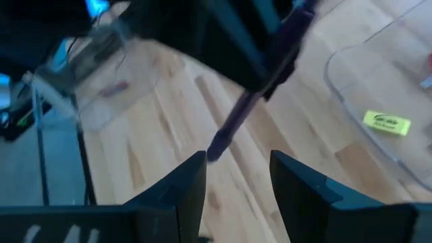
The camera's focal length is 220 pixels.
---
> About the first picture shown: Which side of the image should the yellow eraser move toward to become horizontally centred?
Left.
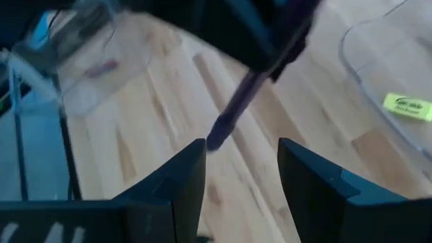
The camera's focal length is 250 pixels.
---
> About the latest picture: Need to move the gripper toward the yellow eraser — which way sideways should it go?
Right.
